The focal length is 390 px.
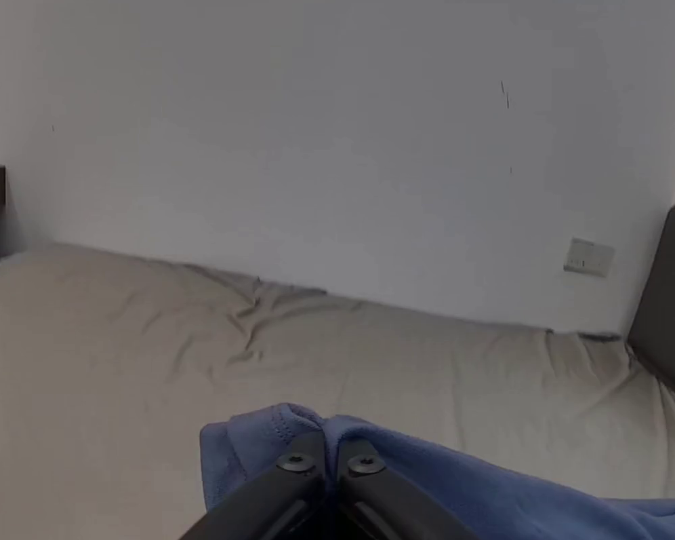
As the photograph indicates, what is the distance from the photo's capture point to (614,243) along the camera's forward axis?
1.03 m

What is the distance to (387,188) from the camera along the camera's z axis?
1041 mm

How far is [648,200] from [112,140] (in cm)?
172.9

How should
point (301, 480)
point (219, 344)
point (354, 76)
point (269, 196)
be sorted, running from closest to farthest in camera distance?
point (301, 480)
point (219, 344)
point (354, 76)
point (269, 196)

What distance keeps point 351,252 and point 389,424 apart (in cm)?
57.9

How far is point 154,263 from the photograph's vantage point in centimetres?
111.0

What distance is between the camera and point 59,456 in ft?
1.27

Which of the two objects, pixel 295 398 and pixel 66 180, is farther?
pixel 66 180

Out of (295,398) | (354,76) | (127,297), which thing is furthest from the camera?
(354,76)

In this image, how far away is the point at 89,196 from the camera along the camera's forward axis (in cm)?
110.5

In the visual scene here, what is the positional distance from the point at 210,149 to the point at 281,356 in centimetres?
64.3

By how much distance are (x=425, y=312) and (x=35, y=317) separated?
3.389 ft

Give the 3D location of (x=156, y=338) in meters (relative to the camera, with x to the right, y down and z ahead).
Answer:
(-0.370, 0.141, 0.731)

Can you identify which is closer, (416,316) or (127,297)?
(127,297)

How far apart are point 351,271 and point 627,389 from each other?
33.49 inches

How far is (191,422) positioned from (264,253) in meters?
0.65

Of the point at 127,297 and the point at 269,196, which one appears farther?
the point at 269,196

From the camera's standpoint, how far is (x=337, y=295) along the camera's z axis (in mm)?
1127

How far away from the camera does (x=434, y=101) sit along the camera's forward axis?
37.92 inches

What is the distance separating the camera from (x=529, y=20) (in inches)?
34.09

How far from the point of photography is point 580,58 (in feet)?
2.89

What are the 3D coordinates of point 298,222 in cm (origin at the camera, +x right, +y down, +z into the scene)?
(-11.1, -13.4, 108.6)

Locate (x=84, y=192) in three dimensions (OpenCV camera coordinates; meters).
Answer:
(-0.850, -0.259, 1.102)
